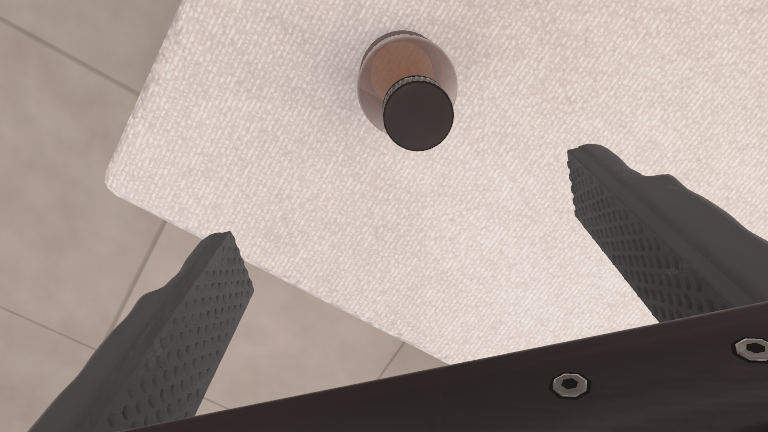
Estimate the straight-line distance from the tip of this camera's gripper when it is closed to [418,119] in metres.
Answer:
0.07

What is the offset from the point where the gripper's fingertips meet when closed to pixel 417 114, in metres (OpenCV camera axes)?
(0.008, -0.045, 0.048)

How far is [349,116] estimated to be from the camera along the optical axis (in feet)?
1.26

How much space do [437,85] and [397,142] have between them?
0.03m

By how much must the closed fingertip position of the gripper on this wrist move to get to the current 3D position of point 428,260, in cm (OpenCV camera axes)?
(2.8, 3.1, 23.9)

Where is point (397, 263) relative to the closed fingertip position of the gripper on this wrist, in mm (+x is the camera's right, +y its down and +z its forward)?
(4, 33, 240)

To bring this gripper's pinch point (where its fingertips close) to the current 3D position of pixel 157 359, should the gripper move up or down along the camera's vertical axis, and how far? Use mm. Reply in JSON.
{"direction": "down", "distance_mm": 30}

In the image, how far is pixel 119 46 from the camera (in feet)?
3.51

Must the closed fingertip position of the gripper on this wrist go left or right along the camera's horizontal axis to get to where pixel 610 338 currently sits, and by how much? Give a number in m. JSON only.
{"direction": "right", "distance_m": 0.023}

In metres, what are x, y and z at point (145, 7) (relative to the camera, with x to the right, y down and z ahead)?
(-0.444, -0.388, 1.047)

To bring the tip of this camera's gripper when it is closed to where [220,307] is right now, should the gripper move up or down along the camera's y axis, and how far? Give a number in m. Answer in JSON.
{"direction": "down", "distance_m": 0.024}

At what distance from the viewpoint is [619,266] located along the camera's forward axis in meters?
0.15

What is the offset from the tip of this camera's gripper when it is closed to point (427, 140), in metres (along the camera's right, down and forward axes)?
(0.013, -0.035, 0.052)

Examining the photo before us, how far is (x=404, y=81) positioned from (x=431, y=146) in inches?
1.17

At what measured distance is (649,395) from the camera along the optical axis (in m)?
0.06

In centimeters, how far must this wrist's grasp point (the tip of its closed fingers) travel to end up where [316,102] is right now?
21.7

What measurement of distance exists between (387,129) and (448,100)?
2.8 cm

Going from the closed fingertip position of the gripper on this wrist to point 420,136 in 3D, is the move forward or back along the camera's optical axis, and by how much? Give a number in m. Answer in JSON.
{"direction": "forward", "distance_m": 0.051}

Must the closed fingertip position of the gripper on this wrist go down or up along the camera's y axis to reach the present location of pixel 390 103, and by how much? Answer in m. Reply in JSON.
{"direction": "up", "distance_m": 0.049}

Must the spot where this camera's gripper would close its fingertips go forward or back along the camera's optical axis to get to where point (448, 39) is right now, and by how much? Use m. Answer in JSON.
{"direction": "forward", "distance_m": 0.183}
